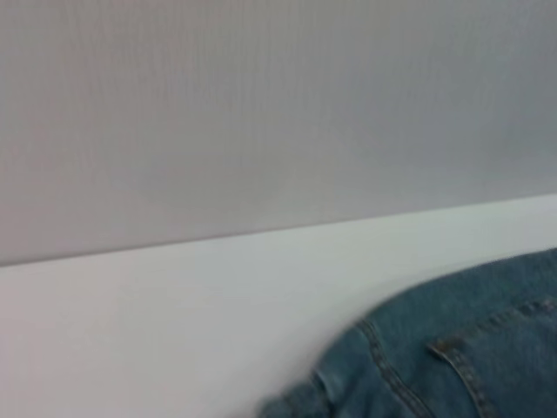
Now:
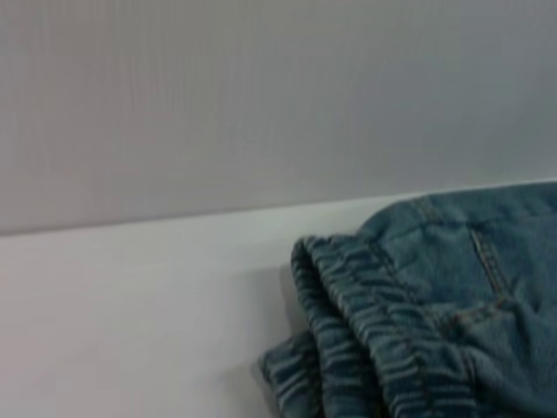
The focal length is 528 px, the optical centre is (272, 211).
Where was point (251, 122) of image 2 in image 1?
[258, 170]
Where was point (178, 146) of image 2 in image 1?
[201, 191]
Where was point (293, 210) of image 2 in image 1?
[296, 235]
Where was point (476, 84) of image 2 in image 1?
[444, 132]
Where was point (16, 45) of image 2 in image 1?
[80, 131]
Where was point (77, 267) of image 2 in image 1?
[127, 287]
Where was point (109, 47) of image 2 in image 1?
[146, 127]
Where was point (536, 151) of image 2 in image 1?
[507, 180]
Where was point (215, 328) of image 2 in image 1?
[228, 335]
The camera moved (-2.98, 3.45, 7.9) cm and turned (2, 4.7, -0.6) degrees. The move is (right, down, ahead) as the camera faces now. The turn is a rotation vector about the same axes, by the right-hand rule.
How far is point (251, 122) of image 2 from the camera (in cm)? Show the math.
Same point in image 1: (258, 170)
Lens distortion: small
Without the rotation = (258, 170) rotated by (-2, -4.7, 0.6) degrees = (215, 188)
Disparity in y = 188 - 122 = 66 px
Pixels from centre = 188 - 211 = -23 px
Depth = (focal length × move down - pixels from centre × move ahead) / disparity = (528 × 3.45 - (-23) × 7.9) / 66 = (1821.6 - (-181.7)) / 66 = 2003.3 / 66 = 30.4 cm
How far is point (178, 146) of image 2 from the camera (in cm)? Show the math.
Same point in image 1: (201, 191)
Lens distortion: small
Without the rotation = (201, 191) rotated by (-2, -4.7, 0.6) degrees = (156, 208)
Disparity in y = 208 - 146 = 62 px
Pixels from centre = 208 - 211 = -3 px
Depth = (focal length × move down - pixels from centre × move ahead) / disparity = (528 × 3.45 - (-3) × 7.9) / 62 = (1821.6 - (-23.7)) / 62 = 1845.3 / 62 = 29.8 cm
